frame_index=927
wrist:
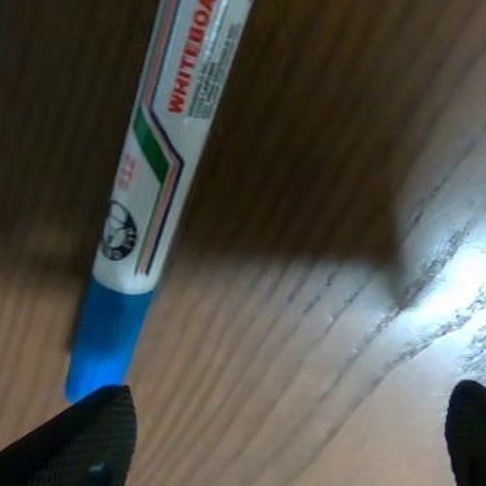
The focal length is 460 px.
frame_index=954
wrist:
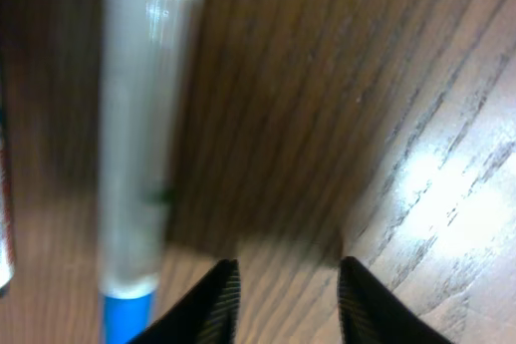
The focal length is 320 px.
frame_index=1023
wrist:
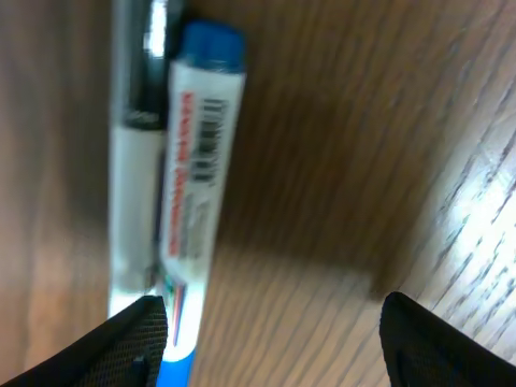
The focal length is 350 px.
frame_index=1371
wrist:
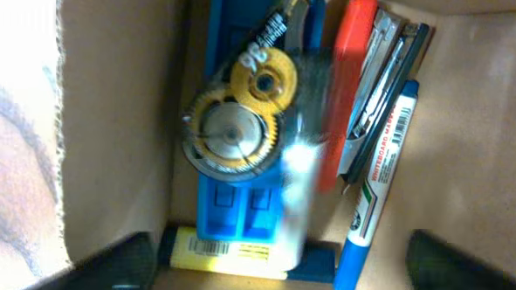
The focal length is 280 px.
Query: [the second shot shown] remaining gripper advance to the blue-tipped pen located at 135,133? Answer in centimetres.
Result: roughly 1.5 cm
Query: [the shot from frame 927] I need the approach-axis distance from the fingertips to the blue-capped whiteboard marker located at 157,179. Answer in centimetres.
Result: roughly 2.1 cm
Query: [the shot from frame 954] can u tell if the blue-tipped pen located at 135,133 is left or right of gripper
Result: left
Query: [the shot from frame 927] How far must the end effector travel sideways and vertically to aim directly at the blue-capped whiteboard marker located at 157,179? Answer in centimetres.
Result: left by 2.7 cm; up by 4.4 cm
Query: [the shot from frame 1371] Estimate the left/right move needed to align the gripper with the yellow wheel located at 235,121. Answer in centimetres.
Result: left by 1.8 cm
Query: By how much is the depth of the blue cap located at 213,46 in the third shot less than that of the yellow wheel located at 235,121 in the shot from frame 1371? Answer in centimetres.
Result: 4.9 cm
